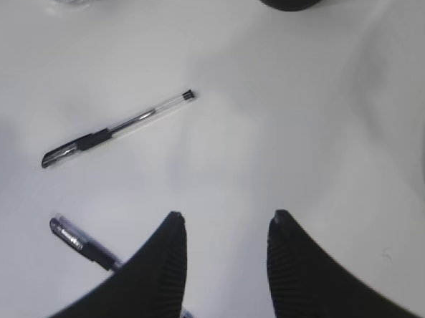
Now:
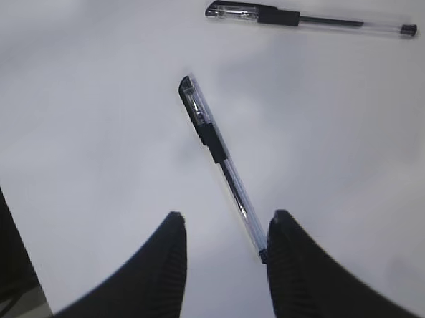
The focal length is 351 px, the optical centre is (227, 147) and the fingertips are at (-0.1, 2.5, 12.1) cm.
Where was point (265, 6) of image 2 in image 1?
[81, 138]
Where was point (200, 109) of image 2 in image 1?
[75, 237]
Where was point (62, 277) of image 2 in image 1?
out of view
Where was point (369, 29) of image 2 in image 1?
[162, 110]
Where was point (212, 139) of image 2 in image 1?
[95, 253]
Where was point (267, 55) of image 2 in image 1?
[104, 169]
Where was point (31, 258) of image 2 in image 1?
out of view
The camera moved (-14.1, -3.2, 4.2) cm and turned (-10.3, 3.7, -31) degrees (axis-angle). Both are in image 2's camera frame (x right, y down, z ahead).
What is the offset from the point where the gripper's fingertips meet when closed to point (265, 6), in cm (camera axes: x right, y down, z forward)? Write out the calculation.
In image 1: (81, 138)
Lens distortion: small
With the camera's turn undone = (81, 138) rotated by (10.3, -3.7, 31) degrees = (93, -11)
Shift in x = 93 - 265 = -172 px
Pixels from centre = 93 - 227 = -134 px
Depth = (focal length · move right - pixels from centre · move ahead) / shift = (351 · (-14.1) - (-134) · 4.2) / (-172) = (-4949.1 - (-562.8)) / (-172) = -4386.3 / (-172) = 25.5 cm
Right of the camera = (x - centre x) · depth / focal length = (265 - 227) · 25.5 / 351 = 2.8 cm
Down from the camera = (y - centre y) · depth / focal length = (6 - 147) · 25.5 / 351 = -10.2 cm
From the fingertips = (right, down, depth) - fingertips = (2.8, -10.2, 25.5) - (-0.1, 2.5, 12.1) = (2.9, -12.7, 13.4) cm
Would the fingertips close on that exact spot? no
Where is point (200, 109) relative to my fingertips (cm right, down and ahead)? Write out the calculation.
In image 1: (75, 237)
Lens distortion: small
With the camera's turn undone = (75, 237) rotated by (10.3, -3.7, 31) degrees = (41, 78)
Shift in x = 41 - 200 = -159 px
Pixels from centre = 41 - 227 = -186 px
Depth = (focal length · move right - pixels from centre · move ahead) / shift = (351 · (-14.1) - (-186) · 4.2) / (-159) = (-4949.1 - (-781.2)) / (-159) = -4167.9 / (-159) = 26.2 cm
Right of the camera = (x - centre x) · depth / focal length = (200 - 227) · 26.2 / 351 = -2.0 cm
Down from the camera = (y - centre y) · depth / focal length = (109 - 147) · 26.2 / 351 = -2.8 cm
From the fingertips = (right, down, depth) - fingertips = (-2.0, -2.8, 26.2) - (-0.1, 2.5, 12.1) = (-1.9, -5.3, 14.1) cm
Would the fingertips close on that exact spot? no
